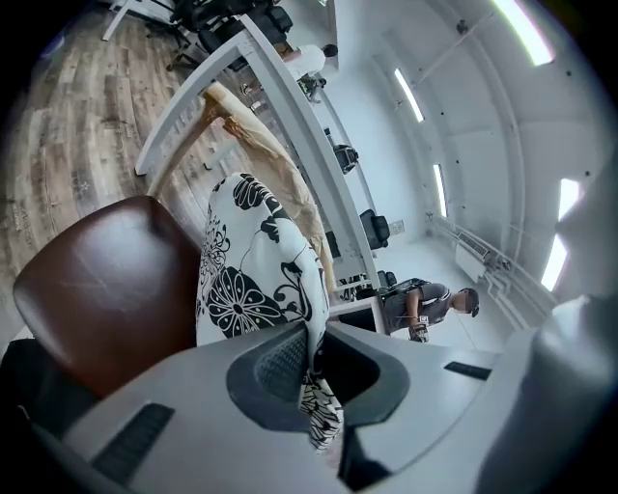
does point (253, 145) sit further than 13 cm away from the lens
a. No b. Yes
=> b
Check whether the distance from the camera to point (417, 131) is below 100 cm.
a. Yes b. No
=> b
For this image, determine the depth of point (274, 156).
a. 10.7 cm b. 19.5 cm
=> b
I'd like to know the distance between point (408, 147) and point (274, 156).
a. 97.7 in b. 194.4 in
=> b
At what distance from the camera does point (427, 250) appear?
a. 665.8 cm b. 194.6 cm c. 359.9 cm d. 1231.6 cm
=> c
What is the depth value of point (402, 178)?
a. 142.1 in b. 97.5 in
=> a
